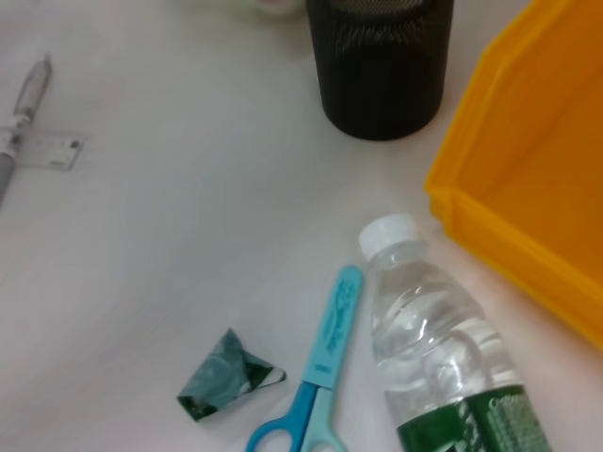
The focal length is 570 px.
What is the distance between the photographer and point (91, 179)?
37.5 cm

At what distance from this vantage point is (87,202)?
366 millimetres

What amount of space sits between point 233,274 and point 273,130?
0.104 metres

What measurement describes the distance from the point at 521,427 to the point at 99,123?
1.056ft

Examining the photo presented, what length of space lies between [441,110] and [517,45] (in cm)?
13.0

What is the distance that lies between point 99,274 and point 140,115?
0.394 ft

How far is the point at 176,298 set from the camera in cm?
32.7

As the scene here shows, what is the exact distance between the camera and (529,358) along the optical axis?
0.946 feet

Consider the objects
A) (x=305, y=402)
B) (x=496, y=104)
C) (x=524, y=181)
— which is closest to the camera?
(x=496, y=104)

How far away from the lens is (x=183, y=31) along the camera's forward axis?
1.418ft

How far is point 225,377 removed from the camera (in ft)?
0.959

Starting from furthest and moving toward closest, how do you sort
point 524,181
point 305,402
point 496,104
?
point 524,181
point 305,402
point 496,104

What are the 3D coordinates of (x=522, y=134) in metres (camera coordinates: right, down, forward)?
(0.114, -0.050, 0.306)

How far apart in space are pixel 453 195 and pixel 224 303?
14.0 centimetres

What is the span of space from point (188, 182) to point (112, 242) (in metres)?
0.059

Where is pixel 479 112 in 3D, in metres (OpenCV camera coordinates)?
(0.073, -0.049, 0.246)

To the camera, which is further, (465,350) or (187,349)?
(187,349)

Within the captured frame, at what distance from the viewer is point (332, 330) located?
0.302 meters

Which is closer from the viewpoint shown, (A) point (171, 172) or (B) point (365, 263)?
(B) point (365, 263)

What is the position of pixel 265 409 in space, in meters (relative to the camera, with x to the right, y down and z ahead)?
(-0.022, 0.093, 0.292)

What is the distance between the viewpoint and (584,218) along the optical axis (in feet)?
1.029

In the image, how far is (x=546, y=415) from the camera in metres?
0.275

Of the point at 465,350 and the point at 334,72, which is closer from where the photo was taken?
the point at 465,350
